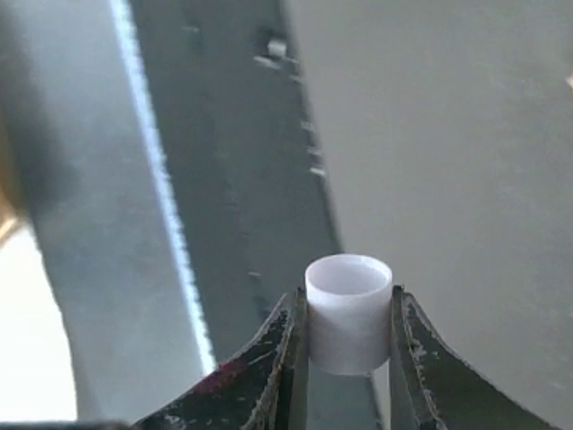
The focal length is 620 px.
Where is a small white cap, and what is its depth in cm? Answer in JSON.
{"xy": [347, 284], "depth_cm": 13.9}
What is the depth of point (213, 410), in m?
0.08
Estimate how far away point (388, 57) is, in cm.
27.4
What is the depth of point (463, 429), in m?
0.08
